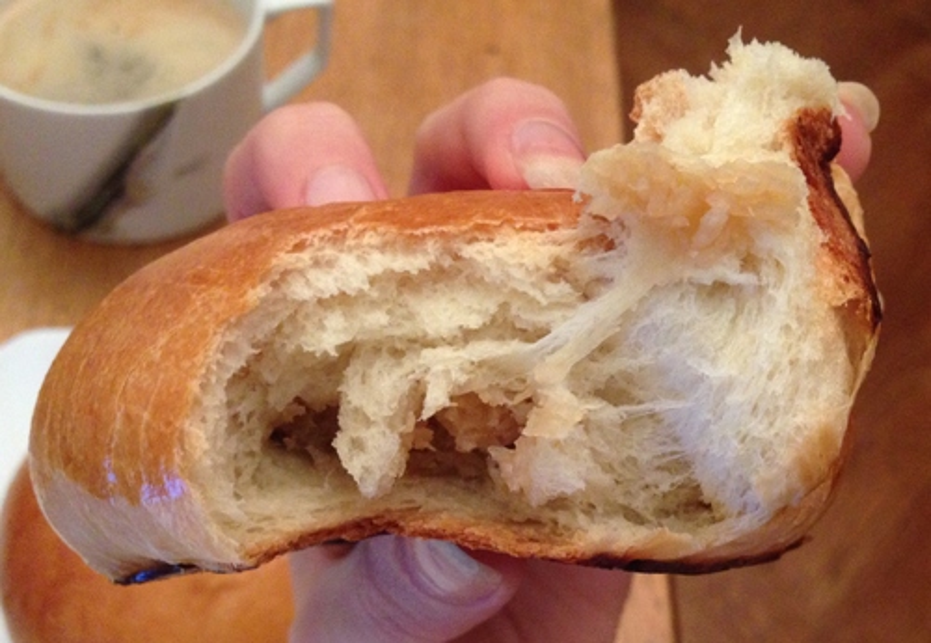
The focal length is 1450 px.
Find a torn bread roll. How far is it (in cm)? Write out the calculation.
Pixel: (492, 360)
Edges: (38, 465), (864, 271)
Size in the image = √((864 - 38)² + (465 - 271)²) = 848 px
Real size ≈ 10.8 cm
Depth = focal length · real size / size in the image = 1450 · 10.8 / 848 = 18.5 cm
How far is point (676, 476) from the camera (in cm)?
18.8
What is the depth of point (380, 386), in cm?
18.7
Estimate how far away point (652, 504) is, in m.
0.189
